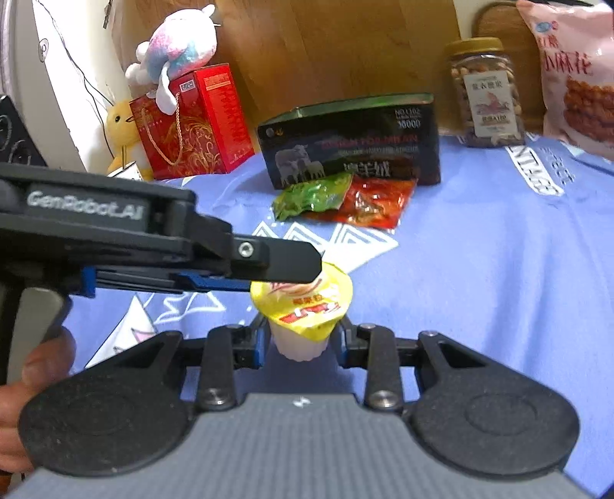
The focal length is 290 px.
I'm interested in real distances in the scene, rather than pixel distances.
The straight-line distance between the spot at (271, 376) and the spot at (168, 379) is 91 mm.
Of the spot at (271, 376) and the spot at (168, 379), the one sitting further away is the spot at (271, 376).
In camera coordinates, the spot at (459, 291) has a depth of 151 mm.
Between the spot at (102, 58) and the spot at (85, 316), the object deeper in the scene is the spot at (102, 58).
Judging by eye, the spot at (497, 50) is 237 mm from the camera.
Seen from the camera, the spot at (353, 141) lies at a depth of 268 mm.
